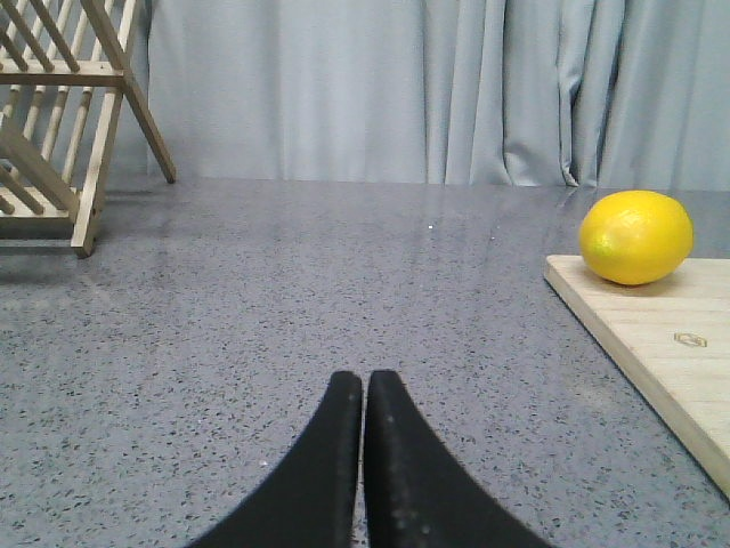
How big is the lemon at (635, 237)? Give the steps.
Real span ≈ 6.3 cm
Endpoints: (631, 191), (640, 283)
Apparent span = √((640 - 631)² + (283 - 191)²) = 92 px
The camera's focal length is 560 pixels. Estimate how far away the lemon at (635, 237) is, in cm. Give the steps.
Depth = focal length · real span / apparent span = 560 · 6.3 / 92 = 38.3 cm
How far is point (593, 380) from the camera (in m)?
0.312
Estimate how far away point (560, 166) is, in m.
0.758
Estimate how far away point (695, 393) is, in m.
0.271
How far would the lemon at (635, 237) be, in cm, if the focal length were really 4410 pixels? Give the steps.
Depth = focal length · real span / apparent span = 4410 · 6.3 / 92 = 302.0 cm
